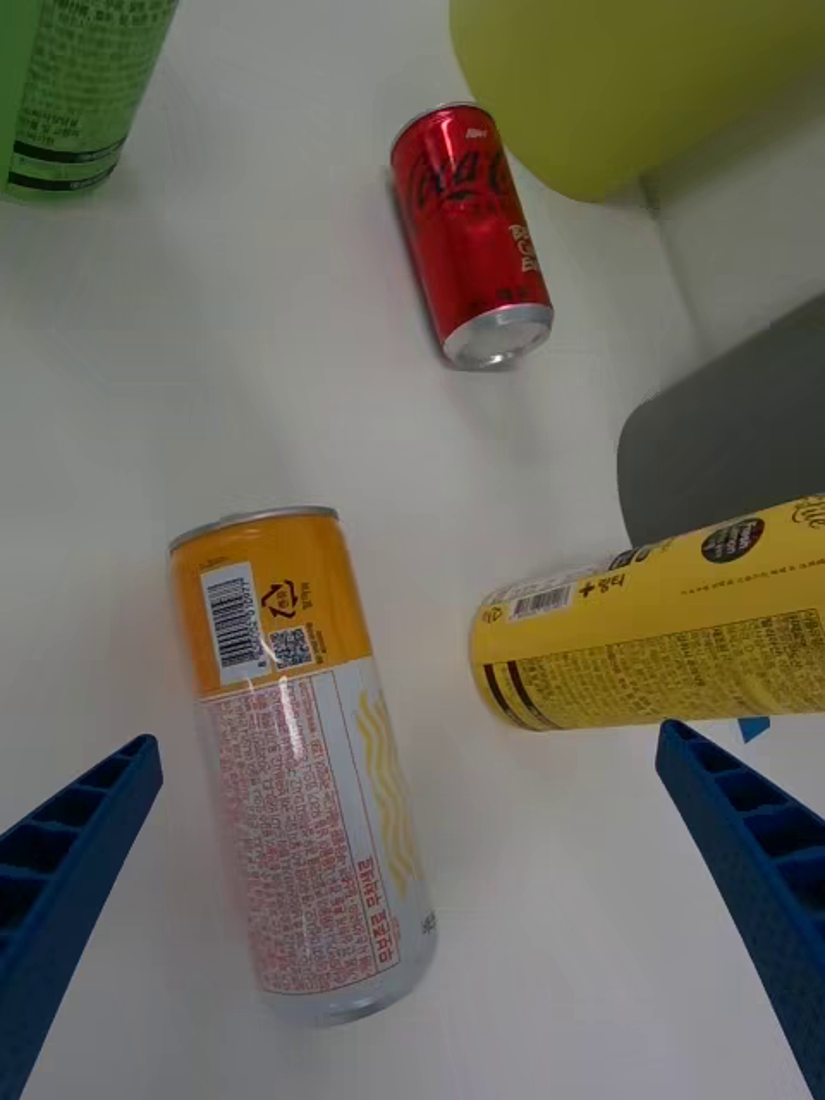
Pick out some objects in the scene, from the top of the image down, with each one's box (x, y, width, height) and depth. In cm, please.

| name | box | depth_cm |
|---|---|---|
| green can | [0, 0, 177, 201] | 17.6 |
| red coca-cola can | [390, 103, 163, 267] | 28.9 |
| yellow can | [471, 495, 354, 235] | 19.4 |
| yellow can | [170, 507, 265, 516] | 17.3 |

